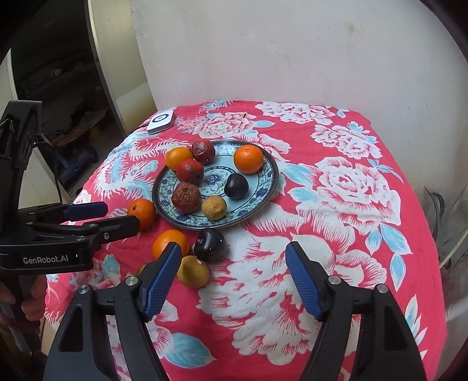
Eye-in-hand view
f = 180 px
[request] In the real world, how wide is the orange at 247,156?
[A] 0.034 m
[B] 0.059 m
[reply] [A]
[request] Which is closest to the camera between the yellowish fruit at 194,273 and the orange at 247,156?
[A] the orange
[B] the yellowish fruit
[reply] [B]
